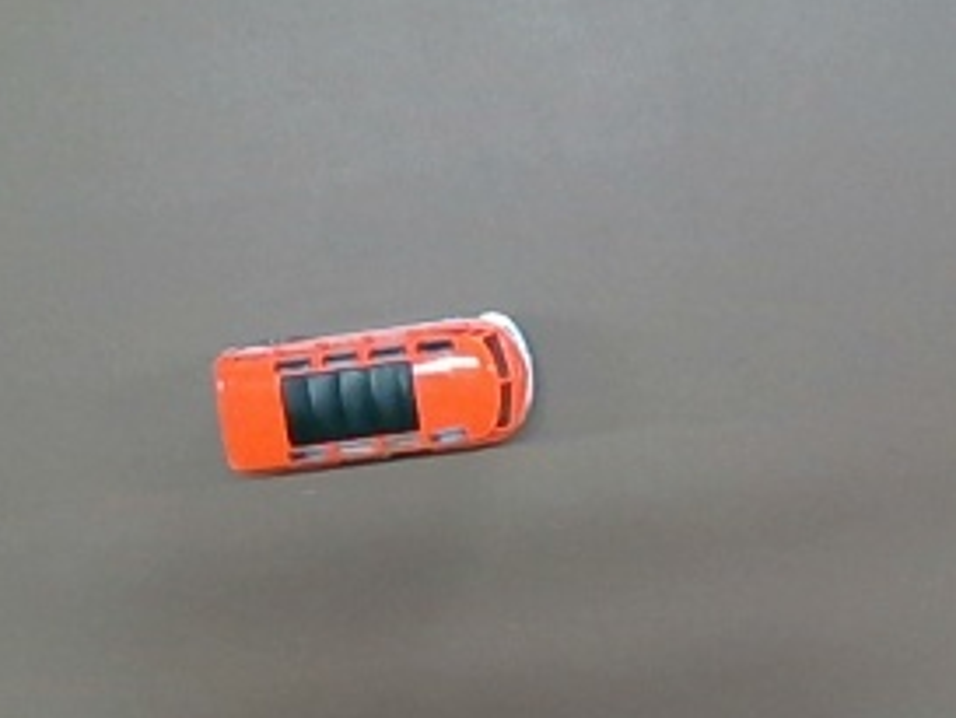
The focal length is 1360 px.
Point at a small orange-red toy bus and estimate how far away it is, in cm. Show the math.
Position in the image: (432, 387)
Edges: (218, 416), (531, 373)
Size in the image = sqrt((531 - 218)^2 + (416 - 373)^2) = 316 px
Actual size: about 12.1 cm
Depth = focal length * actual size / size in the image = 1360 * 12.1 / 316 = 52.1 cm
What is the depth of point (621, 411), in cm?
56.7
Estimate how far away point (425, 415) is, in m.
0.513
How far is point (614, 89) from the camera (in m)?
0.547
